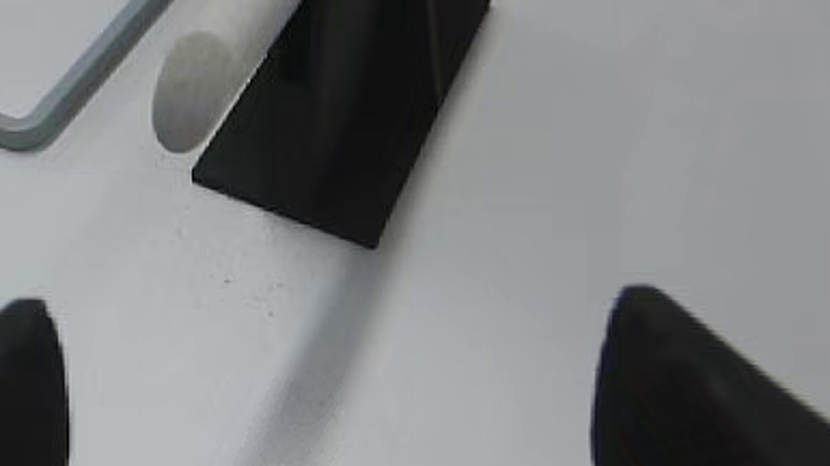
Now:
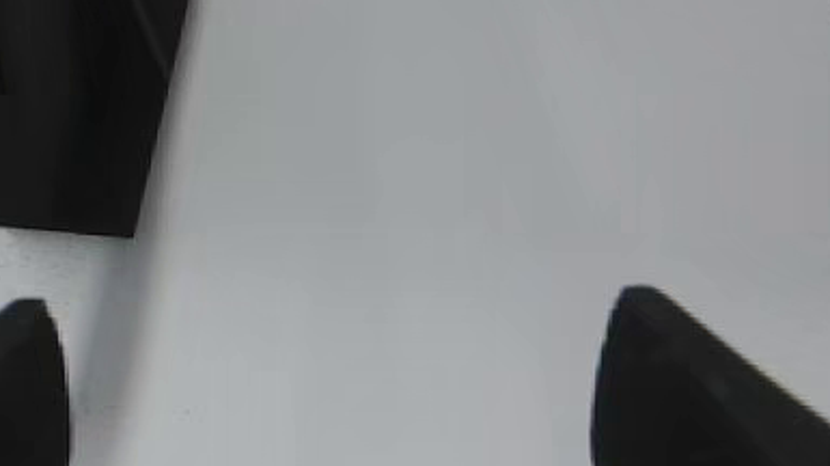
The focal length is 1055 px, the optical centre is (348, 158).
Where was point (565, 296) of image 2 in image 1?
hidden
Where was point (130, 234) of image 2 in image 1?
[373, 245]
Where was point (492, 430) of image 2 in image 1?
out of view
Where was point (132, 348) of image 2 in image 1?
[351, 354]
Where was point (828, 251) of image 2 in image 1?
out of view
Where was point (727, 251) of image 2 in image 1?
out of view
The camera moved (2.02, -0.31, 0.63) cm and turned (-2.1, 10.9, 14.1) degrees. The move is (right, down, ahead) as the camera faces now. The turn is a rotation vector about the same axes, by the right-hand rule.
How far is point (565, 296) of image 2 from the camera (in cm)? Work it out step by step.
In image 1: hidden, so can't triangulate
Depth ≈ 39.3 cm
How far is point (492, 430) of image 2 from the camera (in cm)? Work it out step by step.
In image 1: out of view, so can't triangulate
Depth ≈ 35.8 cm
